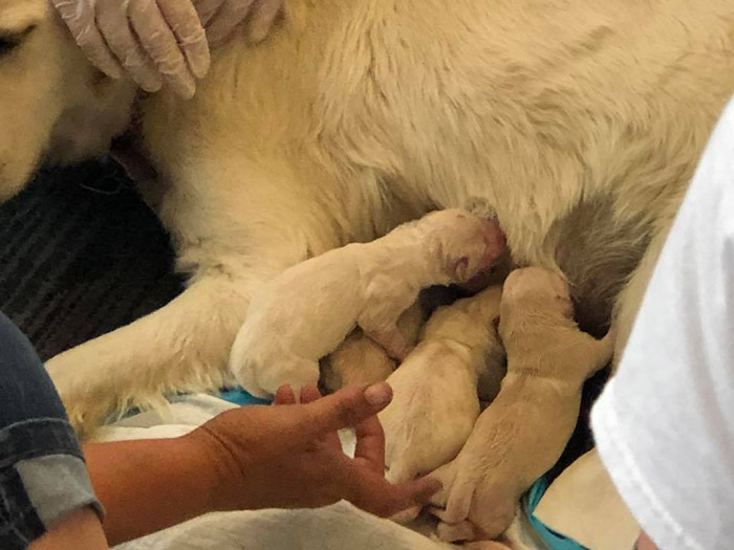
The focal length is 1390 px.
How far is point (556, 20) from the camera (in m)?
0.963
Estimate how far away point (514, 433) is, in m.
0.863
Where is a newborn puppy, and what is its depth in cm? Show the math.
Pixel: (355, 297)
Edges: (230, 364), (494, 221)
Apparent span = sqrt((494 - 230)^2 + (364 - 221)^2) = 300 px
Physical span: about 20.0 cm
Distance = focal length * physical span / apparent span = 1390 * 20.0 / 300 = 92.7 cm
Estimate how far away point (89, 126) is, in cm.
100.4
